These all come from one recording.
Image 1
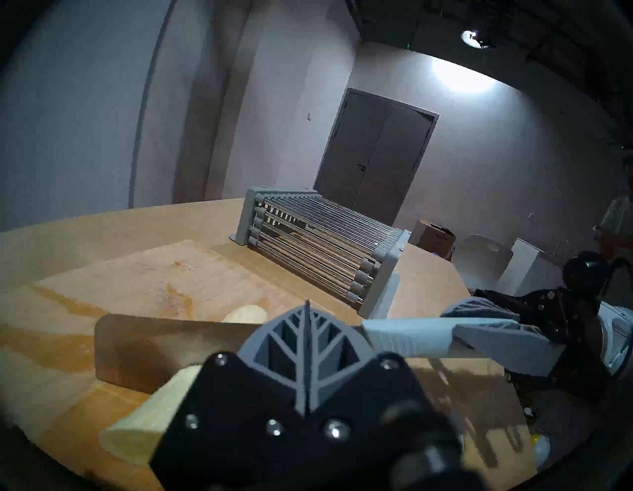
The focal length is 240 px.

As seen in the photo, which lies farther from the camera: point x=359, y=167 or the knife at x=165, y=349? point x=359, y=167
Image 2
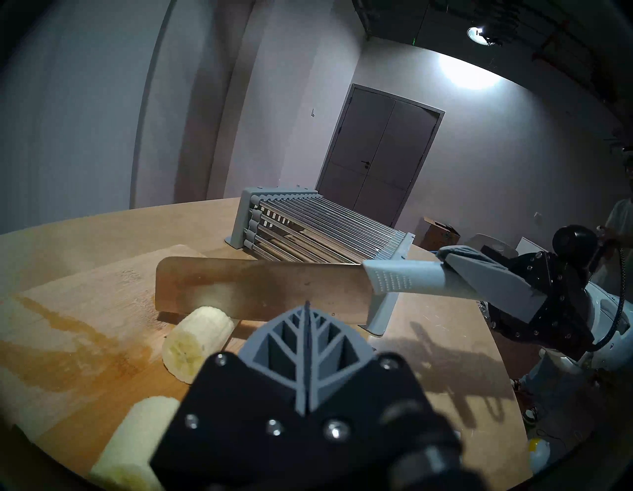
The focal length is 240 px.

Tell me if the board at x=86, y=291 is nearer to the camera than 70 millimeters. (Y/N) N
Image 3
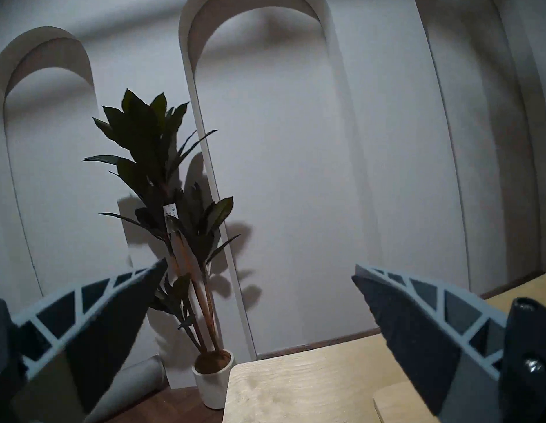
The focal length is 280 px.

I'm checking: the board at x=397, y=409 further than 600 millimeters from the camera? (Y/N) N
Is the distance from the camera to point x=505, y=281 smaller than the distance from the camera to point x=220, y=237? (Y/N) N
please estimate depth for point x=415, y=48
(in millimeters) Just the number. 1354
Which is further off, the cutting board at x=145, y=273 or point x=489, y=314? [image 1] cutting board at x=145, y=273
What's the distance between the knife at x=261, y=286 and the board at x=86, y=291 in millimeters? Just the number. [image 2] 147
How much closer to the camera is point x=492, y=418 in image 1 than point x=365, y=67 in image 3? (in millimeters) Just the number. 1164
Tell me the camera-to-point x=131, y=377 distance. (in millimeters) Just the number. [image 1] 116
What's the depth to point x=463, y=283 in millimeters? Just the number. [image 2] 162
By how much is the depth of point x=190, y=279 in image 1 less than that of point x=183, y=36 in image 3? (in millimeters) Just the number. 1146
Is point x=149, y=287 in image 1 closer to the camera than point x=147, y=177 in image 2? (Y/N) Y
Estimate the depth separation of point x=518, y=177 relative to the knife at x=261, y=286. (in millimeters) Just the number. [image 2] 2990
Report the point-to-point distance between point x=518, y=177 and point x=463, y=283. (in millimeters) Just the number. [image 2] 4380
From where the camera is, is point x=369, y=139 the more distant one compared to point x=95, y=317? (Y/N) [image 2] Y
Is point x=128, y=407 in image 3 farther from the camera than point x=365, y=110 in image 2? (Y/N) N
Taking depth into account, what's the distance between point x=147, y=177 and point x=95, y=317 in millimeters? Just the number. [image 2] 1663
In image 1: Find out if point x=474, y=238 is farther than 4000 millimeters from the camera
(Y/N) N
